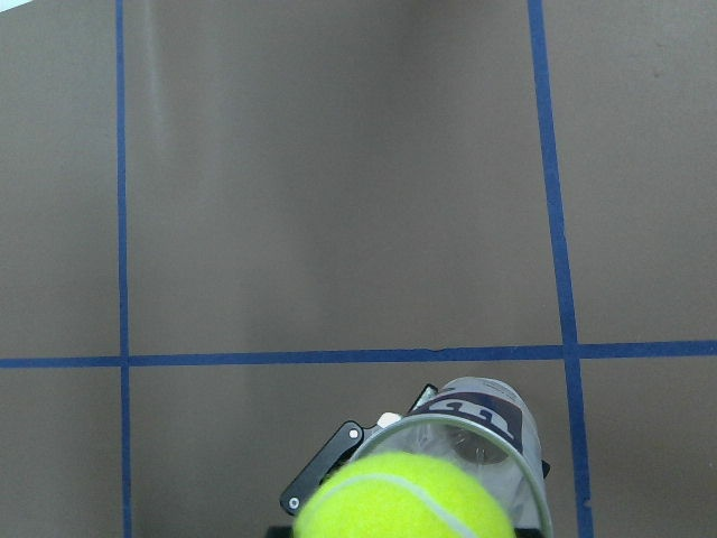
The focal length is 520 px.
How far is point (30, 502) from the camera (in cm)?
53.0
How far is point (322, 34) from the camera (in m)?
0.445
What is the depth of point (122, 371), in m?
0.499
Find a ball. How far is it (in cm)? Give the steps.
Position in the image: (392, 493)
Endpoints: (313, 495), (491, 495)
Size in pixels = 491 - 313 = 178 px
Physical size ≈ 4.8 cm
Depth = focal length · physical size / size in pixels = 520 · 4.8 / 178 = 14.0 cm
